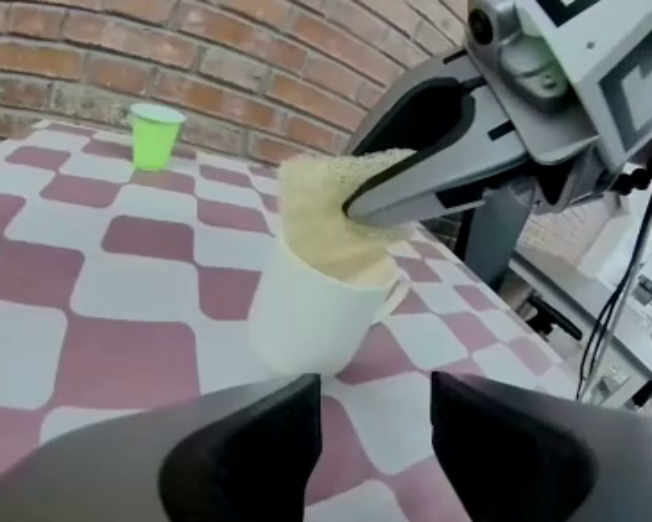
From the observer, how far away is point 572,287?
0.905 meters

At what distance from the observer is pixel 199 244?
275mm

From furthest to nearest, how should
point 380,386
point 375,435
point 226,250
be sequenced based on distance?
point 226,250
point 380,386
point 375,435

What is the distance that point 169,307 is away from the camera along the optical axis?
0.201 metres

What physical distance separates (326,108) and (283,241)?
0.464 metres

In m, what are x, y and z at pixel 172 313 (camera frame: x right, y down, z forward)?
(-0.116, 0.039, 0.198)

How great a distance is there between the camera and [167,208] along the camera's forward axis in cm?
30.1

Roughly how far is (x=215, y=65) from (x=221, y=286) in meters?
0.407

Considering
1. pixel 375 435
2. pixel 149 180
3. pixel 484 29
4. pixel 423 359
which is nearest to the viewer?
pixel 484 29

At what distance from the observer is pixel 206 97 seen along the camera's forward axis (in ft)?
1.425

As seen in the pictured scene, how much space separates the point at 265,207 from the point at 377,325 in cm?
24.0

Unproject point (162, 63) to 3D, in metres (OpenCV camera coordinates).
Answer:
(-0.292, -0.322, 0.374)

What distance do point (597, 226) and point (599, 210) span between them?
32.7cm

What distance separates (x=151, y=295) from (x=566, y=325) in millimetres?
1167

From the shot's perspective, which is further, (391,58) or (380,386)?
(391,58)

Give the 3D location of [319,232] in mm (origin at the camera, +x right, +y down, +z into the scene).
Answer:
(-4, -17, 162)

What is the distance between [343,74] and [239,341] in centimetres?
52.1

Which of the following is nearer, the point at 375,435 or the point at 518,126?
the point at 518,126

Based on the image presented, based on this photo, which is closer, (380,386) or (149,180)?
(380,386)

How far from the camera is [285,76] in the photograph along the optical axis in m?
0.452

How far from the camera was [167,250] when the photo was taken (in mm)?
249

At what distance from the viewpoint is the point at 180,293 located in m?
0.216

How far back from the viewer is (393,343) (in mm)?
261
